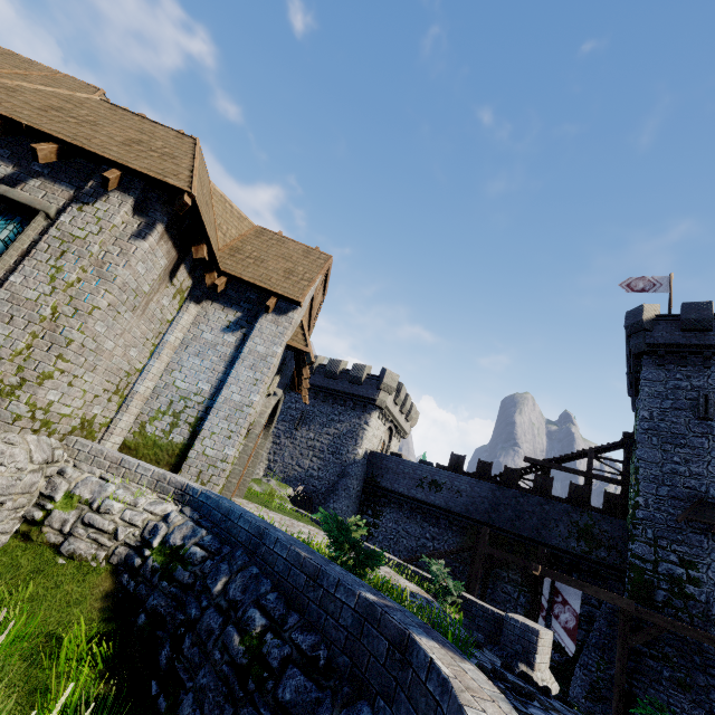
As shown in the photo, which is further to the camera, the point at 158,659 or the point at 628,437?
the point at 628,437

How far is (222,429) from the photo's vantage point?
30.3 ft

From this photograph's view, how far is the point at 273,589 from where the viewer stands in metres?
4.67

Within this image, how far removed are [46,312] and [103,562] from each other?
455cm

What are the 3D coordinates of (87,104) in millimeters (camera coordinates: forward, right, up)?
(9516, -7181, 6735)

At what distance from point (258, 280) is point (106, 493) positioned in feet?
20.9

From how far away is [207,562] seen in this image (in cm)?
547

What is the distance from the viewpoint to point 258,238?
1248 cm

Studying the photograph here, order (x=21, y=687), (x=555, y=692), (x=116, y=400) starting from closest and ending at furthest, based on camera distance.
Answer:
(x=21, y=687), (x=116, y=400), (x=555, y=692)

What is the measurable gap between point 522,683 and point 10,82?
53.4 ft

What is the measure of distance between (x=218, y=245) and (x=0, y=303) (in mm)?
5594

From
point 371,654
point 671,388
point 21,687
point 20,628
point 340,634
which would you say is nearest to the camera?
point 371,654

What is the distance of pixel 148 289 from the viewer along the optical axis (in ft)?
27.0

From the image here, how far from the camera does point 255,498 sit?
602 inches

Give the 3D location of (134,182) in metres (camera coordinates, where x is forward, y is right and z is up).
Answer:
(7.63, -4.76, 3.73)

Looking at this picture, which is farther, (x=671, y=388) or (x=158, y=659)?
(x=671, y=388)

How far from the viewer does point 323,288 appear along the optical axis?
1499 cm

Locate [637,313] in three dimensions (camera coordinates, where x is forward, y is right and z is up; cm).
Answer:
(2302, 1802, 284)

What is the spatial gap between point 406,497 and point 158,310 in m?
23.6

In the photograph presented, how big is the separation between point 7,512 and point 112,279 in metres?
4.39

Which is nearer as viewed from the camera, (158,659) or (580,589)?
(158,659)

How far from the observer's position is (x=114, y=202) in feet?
24.3

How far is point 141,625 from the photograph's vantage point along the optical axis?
5207mm
